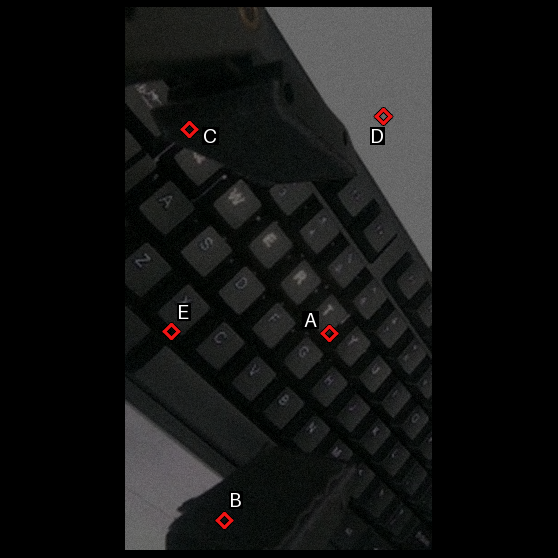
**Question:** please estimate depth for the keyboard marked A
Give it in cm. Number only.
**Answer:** 15.9

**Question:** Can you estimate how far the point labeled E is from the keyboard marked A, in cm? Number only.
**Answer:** 6.2

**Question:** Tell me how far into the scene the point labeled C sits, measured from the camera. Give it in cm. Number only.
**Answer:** 8.2

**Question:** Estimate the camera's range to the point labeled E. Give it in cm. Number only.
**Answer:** 13.5

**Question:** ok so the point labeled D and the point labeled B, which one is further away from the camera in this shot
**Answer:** point labeled D

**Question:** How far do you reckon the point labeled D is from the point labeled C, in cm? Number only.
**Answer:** 13.1

